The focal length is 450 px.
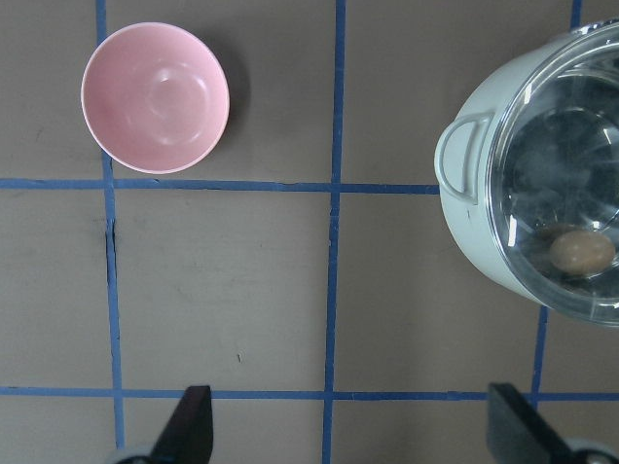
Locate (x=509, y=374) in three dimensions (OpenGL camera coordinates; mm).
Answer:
(230, -164, -516)

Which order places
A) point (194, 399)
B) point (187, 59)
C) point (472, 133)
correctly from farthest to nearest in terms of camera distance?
point (187, 59)
point (472, 133)
point (194, 399)

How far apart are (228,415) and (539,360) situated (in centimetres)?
36.4

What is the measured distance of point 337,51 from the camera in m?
0.460

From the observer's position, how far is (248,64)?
0.461 meters

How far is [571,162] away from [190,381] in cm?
46.8

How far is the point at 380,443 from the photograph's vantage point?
528 mm

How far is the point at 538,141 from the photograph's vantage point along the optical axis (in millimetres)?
440

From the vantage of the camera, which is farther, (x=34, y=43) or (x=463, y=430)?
(x=463, y=430)

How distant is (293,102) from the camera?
1.533 feet

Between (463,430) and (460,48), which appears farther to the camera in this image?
(463,430)

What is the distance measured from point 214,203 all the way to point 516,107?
0.992ft

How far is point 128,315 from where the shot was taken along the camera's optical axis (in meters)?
0.501

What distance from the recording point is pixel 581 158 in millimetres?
444

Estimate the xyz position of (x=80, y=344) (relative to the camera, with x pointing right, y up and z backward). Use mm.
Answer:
(-257, -126, -505)

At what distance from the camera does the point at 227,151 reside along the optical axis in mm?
474

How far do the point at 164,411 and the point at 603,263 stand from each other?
488 mm

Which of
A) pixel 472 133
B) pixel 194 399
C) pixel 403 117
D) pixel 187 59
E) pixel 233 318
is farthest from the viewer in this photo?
pixel 233 318

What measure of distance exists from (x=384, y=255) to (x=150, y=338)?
277 mm

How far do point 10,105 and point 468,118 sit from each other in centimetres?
45.1

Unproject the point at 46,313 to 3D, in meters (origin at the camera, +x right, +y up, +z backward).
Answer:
(-0.291, -0.091, -0.499)

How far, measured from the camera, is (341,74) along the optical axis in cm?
46.3

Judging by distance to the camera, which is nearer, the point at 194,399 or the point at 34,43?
the point at 194,399
